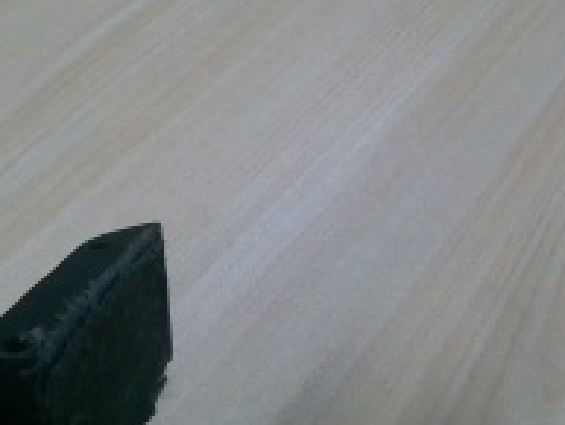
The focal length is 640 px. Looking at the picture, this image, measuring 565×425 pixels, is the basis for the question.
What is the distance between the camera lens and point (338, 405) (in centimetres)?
13.6

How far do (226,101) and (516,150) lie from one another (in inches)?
3.24

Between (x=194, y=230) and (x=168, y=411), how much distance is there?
45 mm

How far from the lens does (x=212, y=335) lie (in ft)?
0.480

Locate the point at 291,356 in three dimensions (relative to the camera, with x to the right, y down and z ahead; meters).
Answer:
(0.002, 0.032, 0.143)

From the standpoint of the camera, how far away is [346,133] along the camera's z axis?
0.575 ft

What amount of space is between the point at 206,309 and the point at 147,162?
4.6 cm

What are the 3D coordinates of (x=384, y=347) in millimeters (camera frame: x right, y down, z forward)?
(23, 31, 142)

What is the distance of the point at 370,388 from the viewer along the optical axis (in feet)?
0.451

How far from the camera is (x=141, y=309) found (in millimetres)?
91

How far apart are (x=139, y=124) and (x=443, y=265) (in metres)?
0.091

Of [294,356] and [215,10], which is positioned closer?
[294,356]

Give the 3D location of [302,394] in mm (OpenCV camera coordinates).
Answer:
(5, 39, 138)

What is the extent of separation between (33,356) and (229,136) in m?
0.115

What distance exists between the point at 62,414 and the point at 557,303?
116 mm

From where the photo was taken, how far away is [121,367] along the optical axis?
8.5cm

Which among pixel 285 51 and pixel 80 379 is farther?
pixel 285 51

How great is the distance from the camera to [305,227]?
0.525ft

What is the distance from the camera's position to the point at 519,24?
0.196 metres

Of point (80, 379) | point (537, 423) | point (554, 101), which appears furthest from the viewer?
point (554, 101)

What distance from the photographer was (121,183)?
170 millimetres

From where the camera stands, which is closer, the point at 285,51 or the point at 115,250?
the point at 115,250

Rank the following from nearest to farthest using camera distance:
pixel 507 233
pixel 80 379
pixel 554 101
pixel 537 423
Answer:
pixel 80 379 → pixel 537 423 → pixel 507 233 → pixel 554 101
